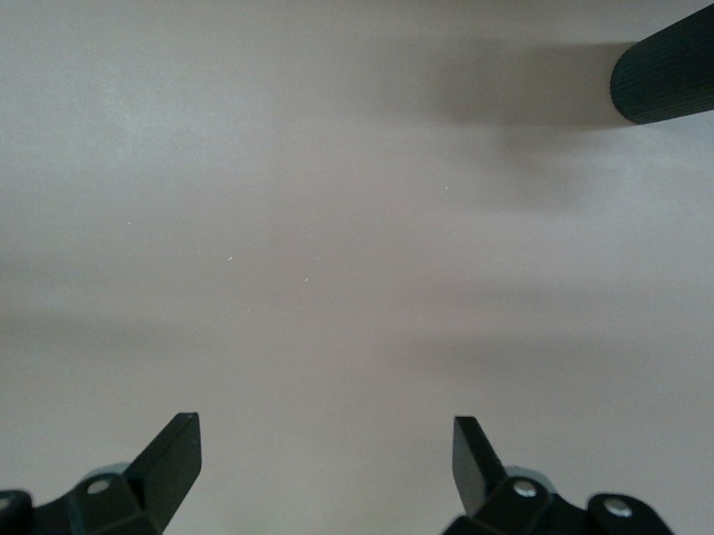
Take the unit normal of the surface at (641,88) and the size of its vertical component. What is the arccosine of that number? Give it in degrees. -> 83°
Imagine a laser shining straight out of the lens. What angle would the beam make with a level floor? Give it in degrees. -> 79°
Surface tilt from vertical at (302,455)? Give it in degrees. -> 90°
